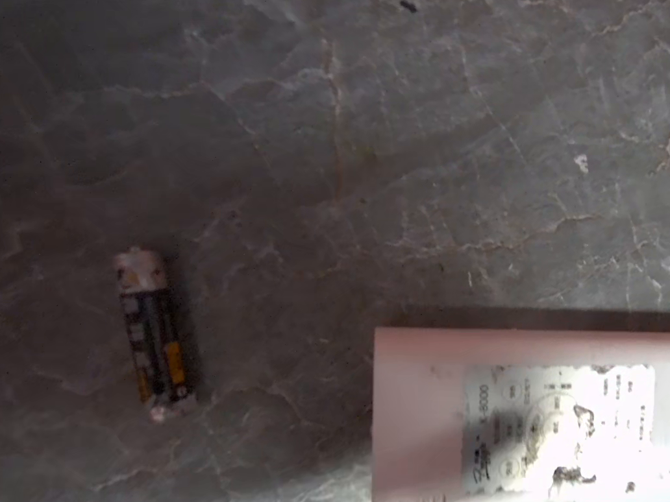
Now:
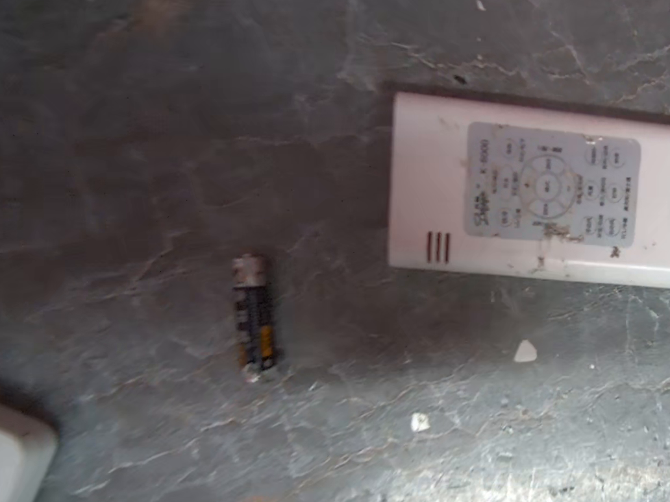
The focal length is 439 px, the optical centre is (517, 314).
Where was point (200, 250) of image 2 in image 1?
[66, 247]
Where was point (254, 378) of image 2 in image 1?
[162, 413]
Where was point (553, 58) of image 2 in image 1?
out of view
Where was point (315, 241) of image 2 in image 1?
[233, 225]
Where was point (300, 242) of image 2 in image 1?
[211, 227]
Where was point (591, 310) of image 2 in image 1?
[587, 285]
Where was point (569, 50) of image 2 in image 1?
out of view
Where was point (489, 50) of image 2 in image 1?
out of view
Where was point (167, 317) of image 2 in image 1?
[25, 344]
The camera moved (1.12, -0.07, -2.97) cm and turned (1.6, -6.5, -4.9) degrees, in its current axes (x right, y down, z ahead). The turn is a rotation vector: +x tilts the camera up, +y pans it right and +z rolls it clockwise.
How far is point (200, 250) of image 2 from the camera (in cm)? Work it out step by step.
Same point in image 1: (66, 247)
Lens distortion: small
With the camera's turn undone = (66, 247) rotated by (-1.6, 6.5, 4.9) degrees = (166, 233)
Disparity in x = 166 - 200 = -34 px
Pixels from centre = 166 - 517 = -351 px
Depth = (focal length * move right - pixels from centre * move ahead) / disparity = (439 * 1.12 - (-351) * (-2.97)) / (-34) = (491.68 - 1042.47) / (-34) = -550.79 / (-34) = 16.2 cm
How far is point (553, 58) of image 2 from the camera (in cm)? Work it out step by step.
Same point in image 1: out of view, so can't triangulate
Estimated depth ~ 16.5 cm
